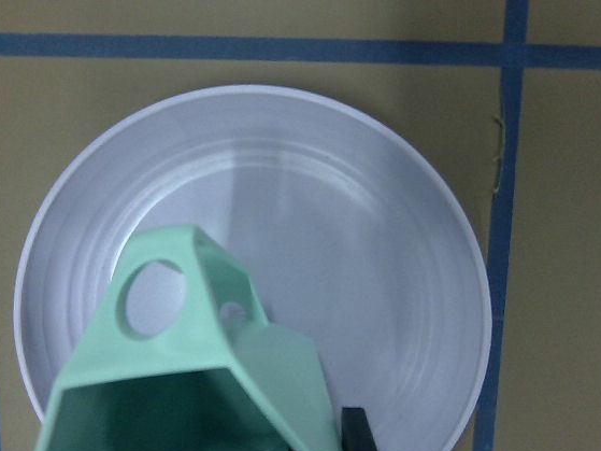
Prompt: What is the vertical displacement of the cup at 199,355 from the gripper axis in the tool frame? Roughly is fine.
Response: About 3 cm up.

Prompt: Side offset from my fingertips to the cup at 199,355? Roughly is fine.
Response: Roughly 4 cm left.

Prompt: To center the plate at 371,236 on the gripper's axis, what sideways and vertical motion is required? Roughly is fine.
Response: 2 cm right and 6 cm up in the tool frame.

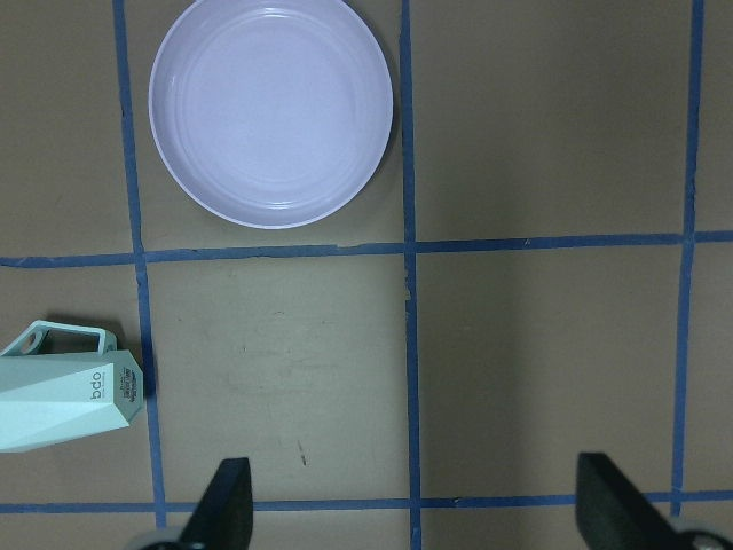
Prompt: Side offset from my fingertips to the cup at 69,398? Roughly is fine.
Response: Roughly 25 cm left.

